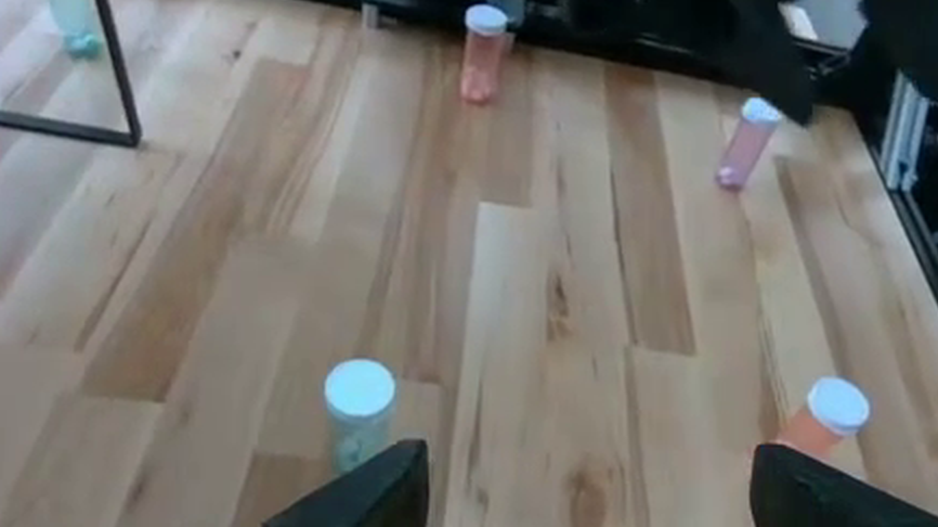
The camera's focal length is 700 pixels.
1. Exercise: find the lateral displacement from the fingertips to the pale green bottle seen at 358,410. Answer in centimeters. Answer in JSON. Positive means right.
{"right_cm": -7.9}
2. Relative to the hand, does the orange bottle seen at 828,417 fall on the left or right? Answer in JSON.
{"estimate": "right"}
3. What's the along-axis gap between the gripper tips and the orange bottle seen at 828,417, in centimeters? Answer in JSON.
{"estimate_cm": 18.9}
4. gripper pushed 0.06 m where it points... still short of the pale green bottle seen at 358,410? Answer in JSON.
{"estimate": true}
